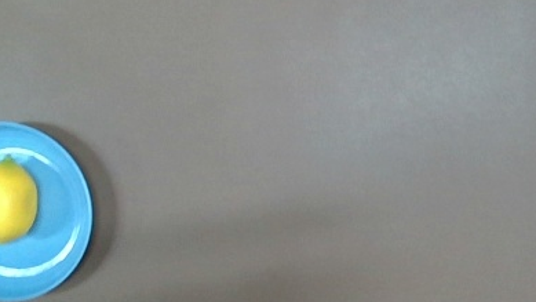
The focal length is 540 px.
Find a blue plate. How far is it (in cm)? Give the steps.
Pixel: (19, 269)
Edges: (3, 123), (3, 301)
Size in the image = 301 − 123 = 178 px
True size ≈ 19.7 cm
Distance = focal length × true size / size in the image = 540 × 19.7 / 178 = 59.8 cm
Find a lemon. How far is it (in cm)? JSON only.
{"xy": [2, 200], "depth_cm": 54.1}
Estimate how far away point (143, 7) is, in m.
0.580
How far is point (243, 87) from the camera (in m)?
0.583
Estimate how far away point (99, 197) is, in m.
0.599
